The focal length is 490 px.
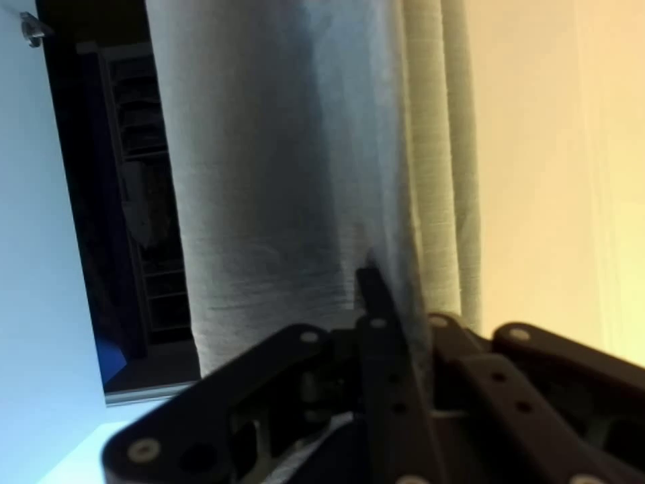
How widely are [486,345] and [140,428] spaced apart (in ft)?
0.28

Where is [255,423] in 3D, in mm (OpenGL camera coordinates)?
(-14, -38, -102)

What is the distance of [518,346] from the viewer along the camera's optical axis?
0.392 feet

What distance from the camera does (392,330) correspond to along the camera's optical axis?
12.8 cm

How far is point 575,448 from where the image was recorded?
0.08 m

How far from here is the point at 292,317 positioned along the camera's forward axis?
211 millimetres

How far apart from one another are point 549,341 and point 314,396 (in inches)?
2.27

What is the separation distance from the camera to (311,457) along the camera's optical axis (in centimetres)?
8.7

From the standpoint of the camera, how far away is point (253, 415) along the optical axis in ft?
0.33

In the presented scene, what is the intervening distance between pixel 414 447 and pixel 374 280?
83mm

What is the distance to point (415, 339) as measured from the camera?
13.1cm

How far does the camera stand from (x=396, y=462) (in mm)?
74

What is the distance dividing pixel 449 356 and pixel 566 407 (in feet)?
0.09

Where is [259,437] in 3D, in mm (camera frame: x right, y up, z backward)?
(-14, -42, -105)
